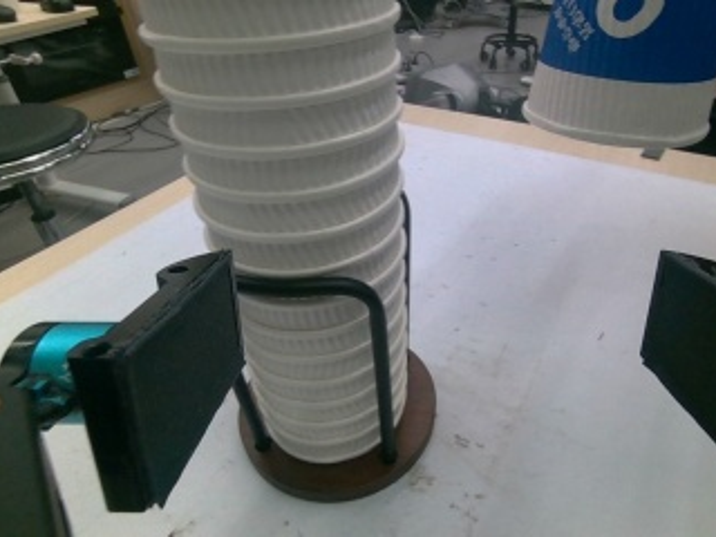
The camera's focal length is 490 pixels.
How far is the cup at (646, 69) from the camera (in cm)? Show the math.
Actual span: about 6.4 cm
Edges: (540, 59), (714, 77)
Span in pixels = sqrt((714 - 540)^2 + (77 - 59)^2) = 175 px
Depth = focal length * actual span / span in pixels = 490 * 6.4 / 175 = 17.9 cm
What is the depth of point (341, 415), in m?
0.215
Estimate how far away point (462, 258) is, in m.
0.387
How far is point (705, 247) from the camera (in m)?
0.393
